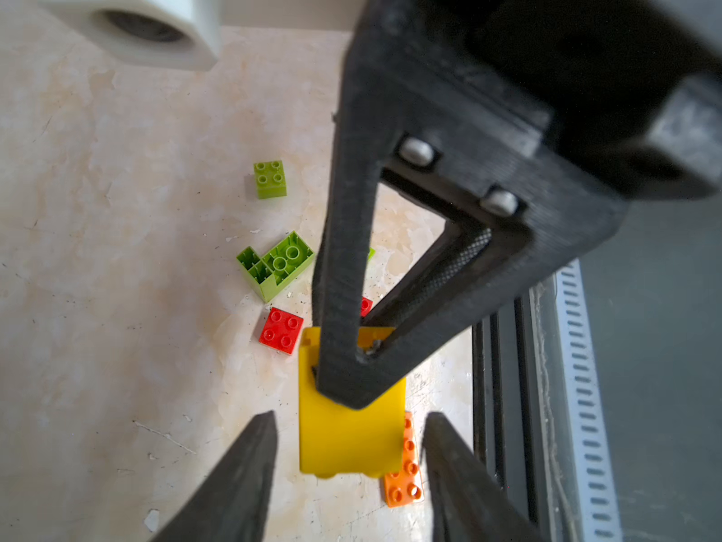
**Question:** how about the spot at pixel (568, 516), is it farther than 26 in from the camera
**Answer:** nope

**Question:** Roughly how far is the spot at pixel (205, 192) from the spot at pixel (137, 500) in the actual scene, in inches? No need to be exact.
**Answer:** Around 10 in.

**Question:** Estimate the camera's range to the spot at pixel (205, 192). Measure in inches. No need to be exact.
**Answer:** Around 12 in.

**Question:** Pick the nearer of the spot at pixel (137, 500) and the spot at pixel (58, 143).
**Answer:** The spot at pixel (137, 500) is nearer.

**Question:** Compute the depth of the spot at pixel (498, 214) in camera coordinates. Measure in inches. No need to be exact.
**Answer:** The spot at pixel (498, 214) sits about 3 in away.

**Question:** Can you tell me which is farther away, the spot at pixel (629, 428) or the spot at pixel (679, 310)?
**Answer:** The spot at pixel (679, 310) sits farther back.

